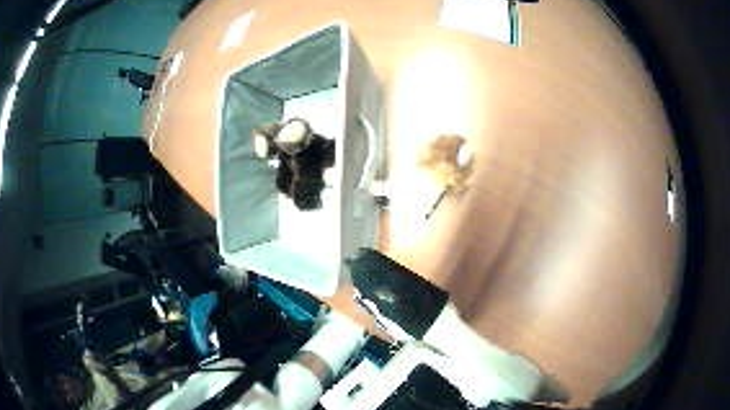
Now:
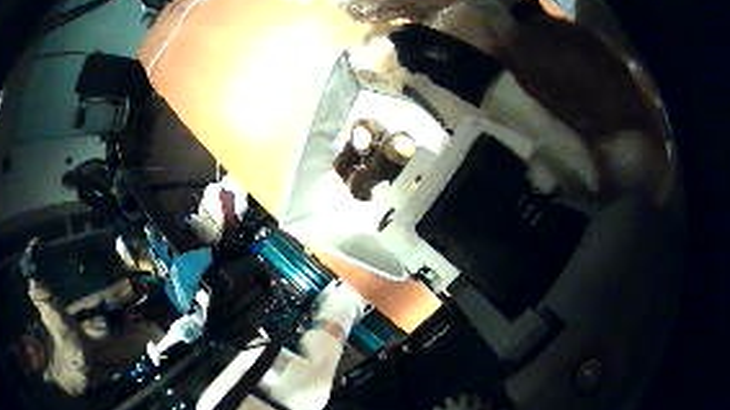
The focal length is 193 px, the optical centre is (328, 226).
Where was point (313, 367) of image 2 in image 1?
[277, 405]
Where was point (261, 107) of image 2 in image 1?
hidden
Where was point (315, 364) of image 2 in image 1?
[281, 403]
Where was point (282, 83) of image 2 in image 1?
hidden
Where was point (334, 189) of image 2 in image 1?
[288, 208]
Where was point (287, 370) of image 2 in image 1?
[252, 404]
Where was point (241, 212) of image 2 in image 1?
hidden
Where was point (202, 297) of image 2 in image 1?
[213, 338]
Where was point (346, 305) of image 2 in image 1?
[336, 333]
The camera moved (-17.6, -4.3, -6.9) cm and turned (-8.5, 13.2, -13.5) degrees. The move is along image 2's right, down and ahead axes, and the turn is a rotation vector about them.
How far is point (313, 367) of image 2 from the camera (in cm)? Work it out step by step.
Same point in image 1: (277, 405)
Lens distortion: too large to triangulate
Depth by eye ≈ 31.3 cm
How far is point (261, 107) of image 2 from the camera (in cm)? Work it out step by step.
Same point in image 1: hidden, so can't triangulate
Depth by eye ≈ 48.8 cm
